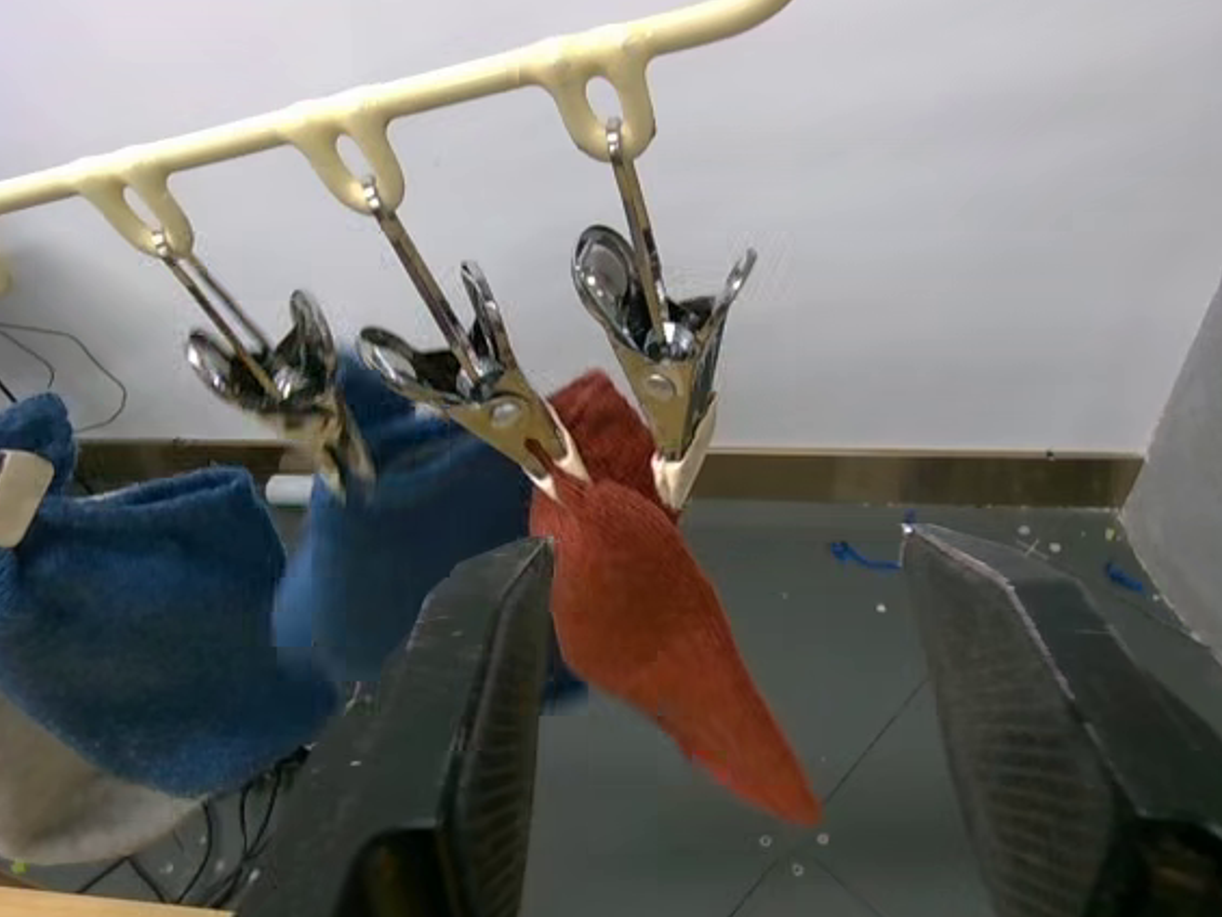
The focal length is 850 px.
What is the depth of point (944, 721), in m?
0.093
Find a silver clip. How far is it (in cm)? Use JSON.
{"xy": [280, 381], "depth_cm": 19.2}
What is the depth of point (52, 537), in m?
0.250
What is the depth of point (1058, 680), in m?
0.068
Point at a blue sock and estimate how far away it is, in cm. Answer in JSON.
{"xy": [117, 626], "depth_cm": 27.3}
